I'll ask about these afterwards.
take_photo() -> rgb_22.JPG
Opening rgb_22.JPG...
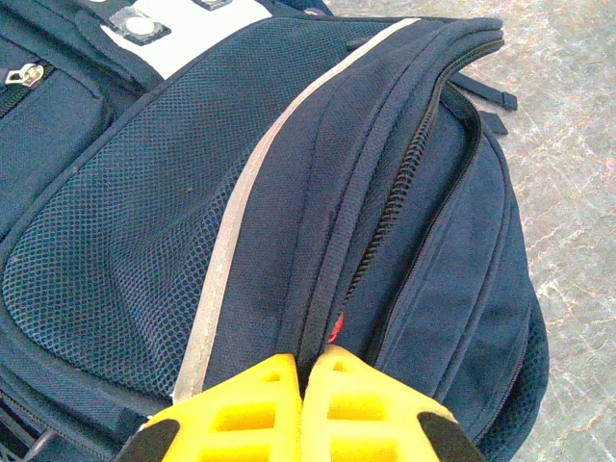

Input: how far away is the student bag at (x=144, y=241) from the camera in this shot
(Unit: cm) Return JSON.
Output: {"estimate_cm": 13.2}
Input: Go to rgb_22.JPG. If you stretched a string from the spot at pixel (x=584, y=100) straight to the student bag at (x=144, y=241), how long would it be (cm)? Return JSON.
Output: {"estimate_cm": 51.2}
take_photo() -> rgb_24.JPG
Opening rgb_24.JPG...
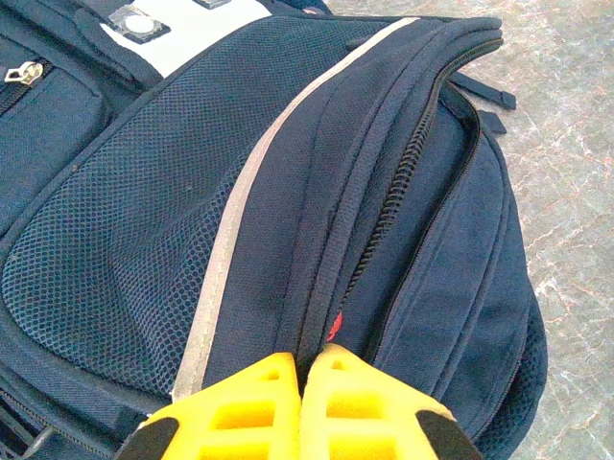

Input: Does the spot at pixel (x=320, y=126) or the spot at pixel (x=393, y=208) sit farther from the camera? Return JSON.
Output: {"estimate": "spot at pixel (x=320, y=126)"}
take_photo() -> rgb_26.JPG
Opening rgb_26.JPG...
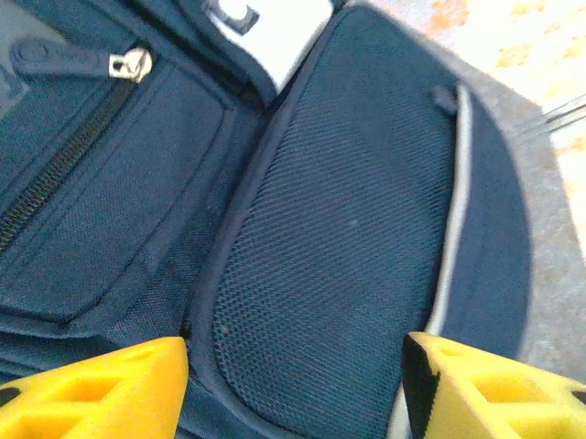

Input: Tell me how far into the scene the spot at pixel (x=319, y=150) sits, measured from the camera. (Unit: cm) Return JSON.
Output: {"estimate_cm": 16.0}
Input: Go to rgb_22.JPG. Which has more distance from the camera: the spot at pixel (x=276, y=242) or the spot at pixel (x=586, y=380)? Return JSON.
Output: {"estimate": "spot at pixel (x=586, y=380)"}
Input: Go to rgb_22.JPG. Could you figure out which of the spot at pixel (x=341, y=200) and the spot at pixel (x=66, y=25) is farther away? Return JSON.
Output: {"estimate": "spot at pixel (x=66, y=25)"}
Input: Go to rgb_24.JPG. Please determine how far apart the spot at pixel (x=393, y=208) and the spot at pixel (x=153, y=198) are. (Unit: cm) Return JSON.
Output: {"estimate_cm": 8.6}
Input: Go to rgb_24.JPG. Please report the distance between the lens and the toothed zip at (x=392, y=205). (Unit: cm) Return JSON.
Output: {"estimate_cm": 9.5}
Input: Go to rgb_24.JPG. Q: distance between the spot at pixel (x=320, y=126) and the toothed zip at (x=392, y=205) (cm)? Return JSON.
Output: {"estimate_cm": 3.8}
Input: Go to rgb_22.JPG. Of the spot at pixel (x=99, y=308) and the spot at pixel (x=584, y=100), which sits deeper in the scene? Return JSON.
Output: {"estimate": "spot at pixel (x=584, y=100)"}
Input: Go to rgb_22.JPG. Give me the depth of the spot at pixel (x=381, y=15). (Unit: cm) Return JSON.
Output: {"estimate_cm": 43.0}
